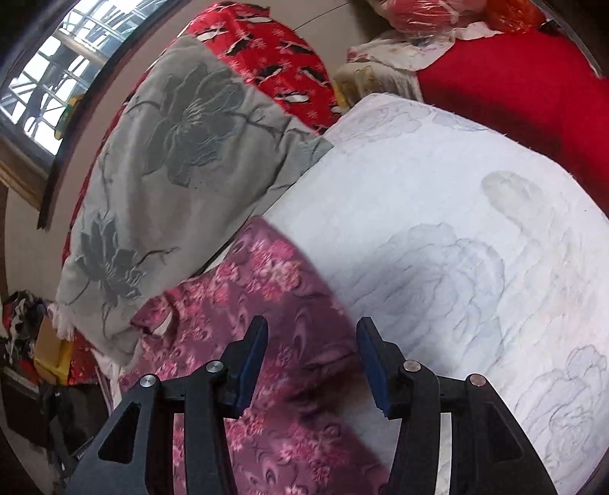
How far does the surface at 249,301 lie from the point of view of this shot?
18.6 cm
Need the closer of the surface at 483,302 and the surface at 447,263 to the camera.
the surface at 483,302
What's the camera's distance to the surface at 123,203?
23.4 cm
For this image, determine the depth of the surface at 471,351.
9.2 cm
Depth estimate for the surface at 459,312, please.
10.6 cm
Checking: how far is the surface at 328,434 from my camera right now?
11.4 cm
